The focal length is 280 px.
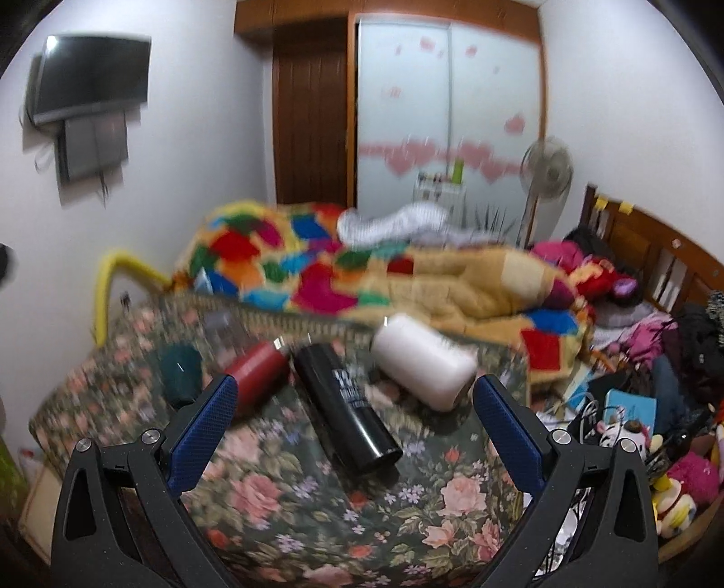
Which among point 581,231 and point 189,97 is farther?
point 189,97

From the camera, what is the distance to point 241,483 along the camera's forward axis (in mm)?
255

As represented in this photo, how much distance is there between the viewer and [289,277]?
0.86 metres

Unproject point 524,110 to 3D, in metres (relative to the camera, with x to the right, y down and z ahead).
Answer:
(1.314, -1.448, 1.474)

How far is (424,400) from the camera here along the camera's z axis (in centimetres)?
33.2

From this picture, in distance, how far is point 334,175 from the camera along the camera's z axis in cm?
261.4

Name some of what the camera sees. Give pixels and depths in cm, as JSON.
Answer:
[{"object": "white cup", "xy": [423, 362], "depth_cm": 32.5}, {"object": "black flask", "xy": [349, 407], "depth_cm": 28.9}]

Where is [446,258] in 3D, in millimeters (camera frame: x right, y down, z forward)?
(264, -113, 754)

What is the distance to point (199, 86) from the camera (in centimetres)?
131.6

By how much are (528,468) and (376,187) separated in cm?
221.2

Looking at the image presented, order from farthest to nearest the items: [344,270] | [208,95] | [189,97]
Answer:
[208,95]
[189,97]
[344,270]

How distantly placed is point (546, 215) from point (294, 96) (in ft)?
8.30

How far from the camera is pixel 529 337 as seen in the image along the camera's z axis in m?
0.55

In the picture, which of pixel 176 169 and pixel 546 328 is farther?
pixel 176 169

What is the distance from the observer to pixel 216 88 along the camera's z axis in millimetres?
1510

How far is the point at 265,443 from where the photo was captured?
12.01 inches

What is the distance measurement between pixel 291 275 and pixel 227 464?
65.5 centimetres

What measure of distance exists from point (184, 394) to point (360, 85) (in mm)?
2203
